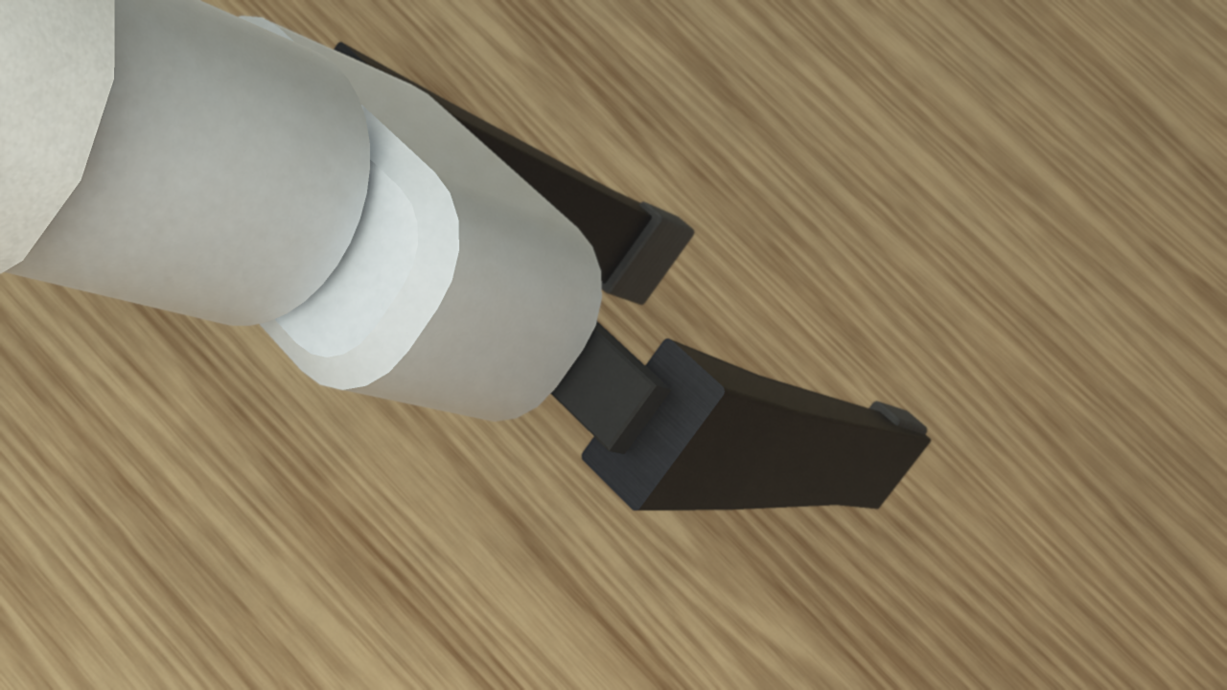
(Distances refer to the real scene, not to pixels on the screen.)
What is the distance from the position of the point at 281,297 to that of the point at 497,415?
49 mm

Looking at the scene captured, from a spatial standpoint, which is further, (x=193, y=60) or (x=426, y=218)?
(x=426, y=218)

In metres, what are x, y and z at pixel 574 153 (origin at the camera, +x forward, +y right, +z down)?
(0.583, -0.013, -0.063)

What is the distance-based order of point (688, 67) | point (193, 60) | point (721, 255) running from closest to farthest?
point (193, 60) < point (721, 255) < point (688, 67)

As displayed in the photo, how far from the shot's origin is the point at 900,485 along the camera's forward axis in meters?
0.547

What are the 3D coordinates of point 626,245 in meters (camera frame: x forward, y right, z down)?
(0.429, 0.003, -0.024)

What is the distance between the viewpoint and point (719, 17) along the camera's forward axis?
2.085 feet

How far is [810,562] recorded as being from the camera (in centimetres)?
52.3

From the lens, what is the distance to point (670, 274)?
567 millimetres

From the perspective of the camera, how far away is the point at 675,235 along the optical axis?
43.6 cm

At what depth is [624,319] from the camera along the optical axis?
1.811 feet

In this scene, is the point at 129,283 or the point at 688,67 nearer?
the point at 129,283

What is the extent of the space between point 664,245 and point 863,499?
8.5 centimetres

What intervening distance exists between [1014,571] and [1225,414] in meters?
0.112

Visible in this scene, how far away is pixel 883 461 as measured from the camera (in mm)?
385

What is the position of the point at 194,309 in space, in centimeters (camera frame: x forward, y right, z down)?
(26.4, -6.2, -0.5)

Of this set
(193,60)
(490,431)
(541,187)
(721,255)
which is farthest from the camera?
(721,255)

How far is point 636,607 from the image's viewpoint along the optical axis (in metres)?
0.499

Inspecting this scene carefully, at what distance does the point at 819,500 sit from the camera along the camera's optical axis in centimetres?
37.0

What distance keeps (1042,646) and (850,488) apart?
0.177 meters

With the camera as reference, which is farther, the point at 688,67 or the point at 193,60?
the point at 688,67

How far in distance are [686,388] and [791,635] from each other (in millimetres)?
225

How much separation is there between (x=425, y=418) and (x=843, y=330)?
0.144 m
